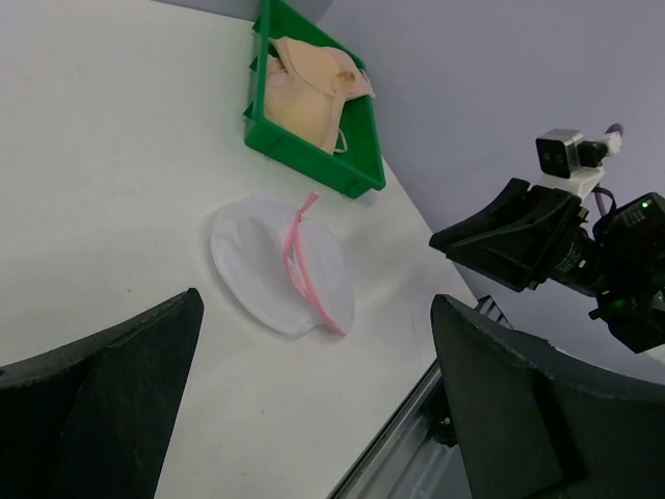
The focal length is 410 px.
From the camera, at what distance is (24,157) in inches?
15.11

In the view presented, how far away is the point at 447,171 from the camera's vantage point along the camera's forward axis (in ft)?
2.750

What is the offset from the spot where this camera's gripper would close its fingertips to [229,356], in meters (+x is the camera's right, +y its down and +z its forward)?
(-0.100, 0.091, 0.274)

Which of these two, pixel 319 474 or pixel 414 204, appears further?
pixel 414 204

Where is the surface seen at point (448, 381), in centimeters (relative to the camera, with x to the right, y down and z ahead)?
(3.8, 4.1, 13.0)

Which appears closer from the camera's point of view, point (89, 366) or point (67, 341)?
point (89, 366)

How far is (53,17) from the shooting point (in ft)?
1.580

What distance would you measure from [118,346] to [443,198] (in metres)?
0.830

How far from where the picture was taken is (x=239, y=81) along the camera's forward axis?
0.659m

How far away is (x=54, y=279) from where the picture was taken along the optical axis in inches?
13.86

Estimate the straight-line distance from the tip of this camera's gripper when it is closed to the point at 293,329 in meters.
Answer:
0.352

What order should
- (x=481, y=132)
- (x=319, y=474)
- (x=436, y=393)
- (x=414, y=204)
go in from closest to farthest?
(x=319, y=474) < (x=436, y=393) < (x=481, y=132) < (x=414, y=204)

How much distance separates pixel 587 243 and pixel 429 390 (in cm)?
30.6

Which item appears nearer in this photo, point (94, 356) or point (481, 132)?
point (94, 356)

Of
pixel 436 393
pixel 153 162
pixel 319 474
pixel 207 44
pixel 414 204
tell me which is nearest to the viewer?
pixel 319 474

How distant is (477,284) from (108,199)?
0.724 meters

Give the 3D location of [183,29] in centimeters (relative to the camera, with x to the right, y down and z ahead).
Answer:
(-23.0, -34.7, 62.8)

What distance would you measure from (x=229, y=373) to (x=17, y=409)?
36.9 centimetres

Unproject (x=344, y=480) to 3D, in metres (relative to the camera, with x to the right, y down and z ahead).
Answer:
(0.015, 0.251, 0.443)

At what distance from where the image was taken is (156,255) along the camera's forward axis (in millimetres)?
424

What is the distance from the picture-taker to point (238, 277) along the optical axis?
0.472m

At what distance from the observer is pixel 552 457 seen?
6.9 centimetres

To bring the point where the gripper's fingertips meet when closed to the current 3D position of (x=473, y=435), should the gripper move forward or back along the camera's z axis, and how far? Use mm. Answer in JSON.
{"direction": "back", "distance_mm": 42}

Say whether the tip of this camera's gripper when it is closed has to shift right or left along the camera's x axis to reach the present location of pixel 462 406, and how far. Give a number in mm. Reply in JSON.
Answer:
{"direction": "right", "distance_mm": 43}

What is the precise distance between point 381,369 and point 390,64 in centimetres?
62.2

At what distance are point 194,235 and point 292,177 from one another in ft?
0.709

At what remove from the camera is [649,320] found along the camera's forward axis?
0.407 m
